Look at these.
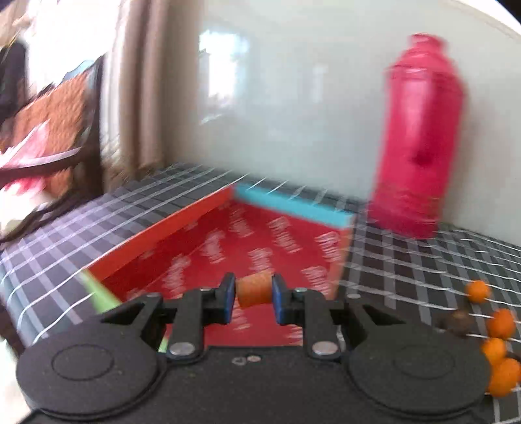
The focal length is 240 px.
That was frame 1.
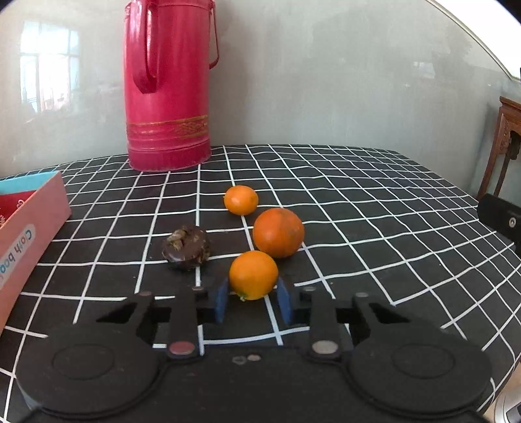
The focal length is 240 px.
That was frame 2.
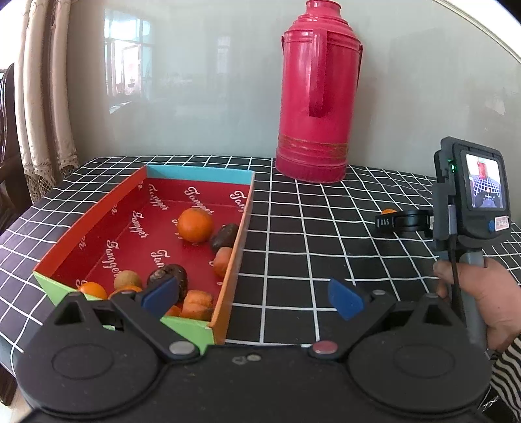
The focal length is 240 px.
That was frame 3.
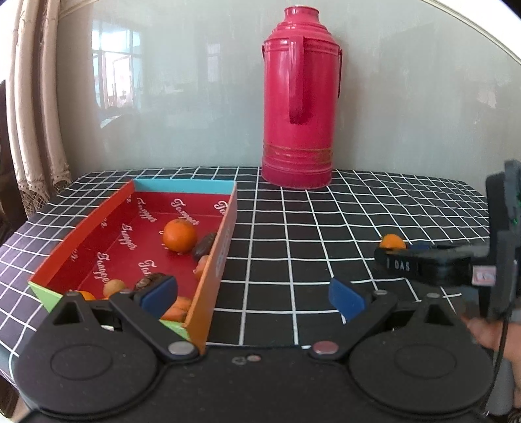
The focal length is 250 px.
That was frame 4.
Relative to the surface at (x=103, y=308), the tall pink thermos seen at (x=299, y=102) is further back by 274 mm.
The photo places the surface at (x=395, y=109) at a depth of 499 mm.
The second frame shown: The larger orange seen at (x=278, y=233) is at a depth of 175 mm.
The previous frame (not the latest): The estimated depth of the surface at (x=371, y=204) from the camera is 368 mm.
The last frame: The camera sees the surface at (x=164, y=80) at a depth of 482 mm.
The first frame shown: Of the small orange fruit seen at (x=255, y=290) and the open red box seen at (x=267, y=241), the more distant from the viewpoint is the open red box.
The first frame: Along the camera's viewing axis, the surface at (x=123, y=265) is 184 mm out.
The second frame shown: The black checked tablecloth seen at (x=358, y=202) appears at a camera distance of 283 mm.
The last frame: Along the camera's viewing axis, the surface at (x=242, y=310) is 206 mm out.
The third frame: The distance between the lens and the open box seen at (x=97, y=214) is 224 mm.
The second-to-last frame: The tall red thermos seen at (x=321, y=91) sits 317 mm from the camera.
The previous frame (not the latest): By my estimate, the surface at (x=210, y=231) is 257 mm from the camera.
